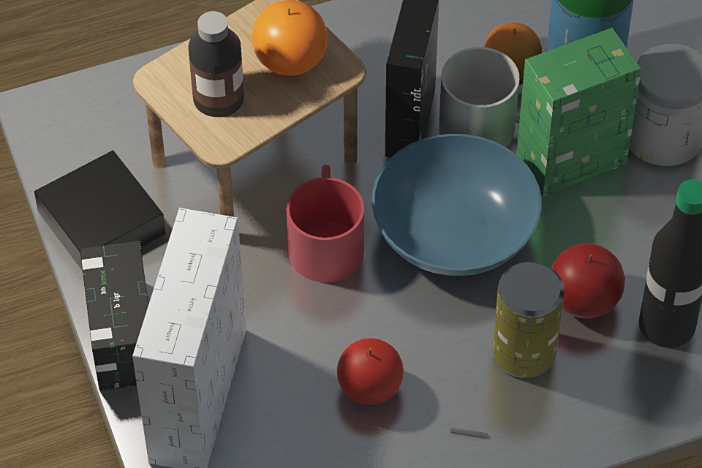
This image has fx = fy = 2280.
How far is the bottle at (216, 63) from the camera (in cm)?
232.5
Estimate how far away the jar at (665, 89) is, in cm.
254.4
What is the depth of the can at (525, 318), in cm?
228.0
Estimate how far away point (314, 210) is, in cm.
244.2
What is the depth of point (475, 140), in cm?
246.4
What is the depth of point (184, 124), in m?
2.352
